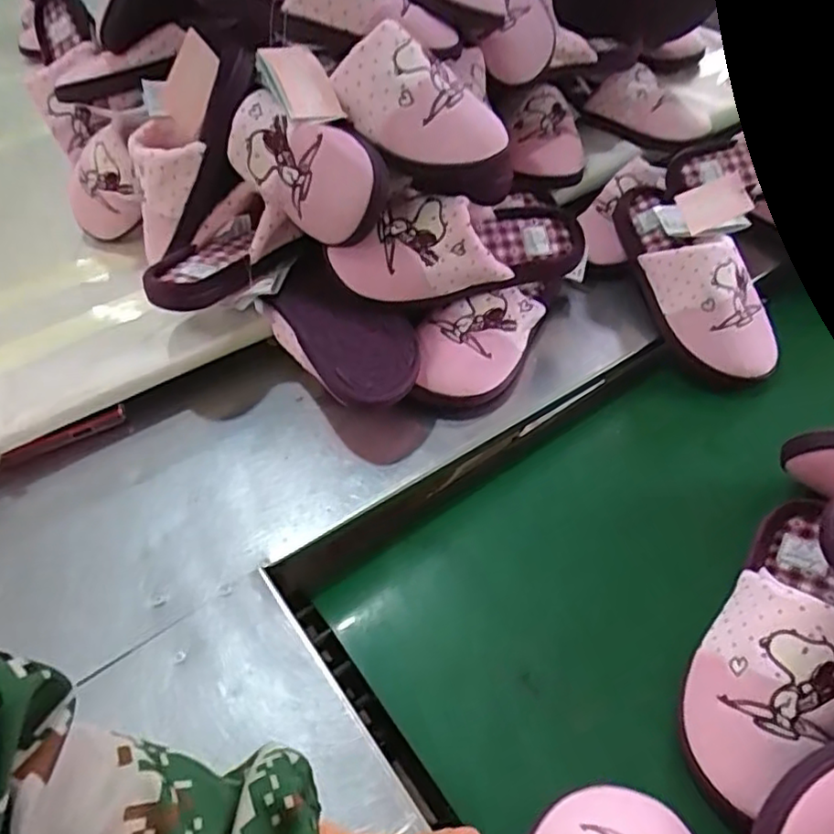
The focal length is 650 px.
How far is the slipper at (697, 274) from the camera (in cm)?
63.5
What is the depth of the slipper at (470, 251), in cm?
58.7
